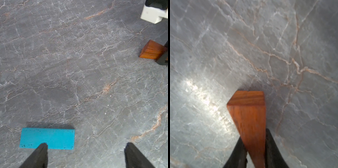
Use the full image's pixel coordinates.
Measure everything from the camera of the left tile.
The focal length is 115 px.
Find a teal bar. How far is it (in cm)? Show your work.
Pixel: (47, 137)
Endpoints: (20, 137), (74, 139)
Size in the image = √((74 − 20)² + (139 − 137)²) = 54 px
Physical size ≈ 9.1 cm
Depth = focal length × physical size ÷ size in the image = 115 × 9.1 ÷ 54 = 19.4 cm
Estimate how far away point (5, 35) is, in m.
0.260
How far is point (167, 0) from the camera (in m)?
0.144
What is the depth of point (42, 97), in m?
0.226
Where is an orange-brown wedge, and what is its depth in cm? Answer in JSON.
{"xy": [151, 50], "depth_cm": 23.2}
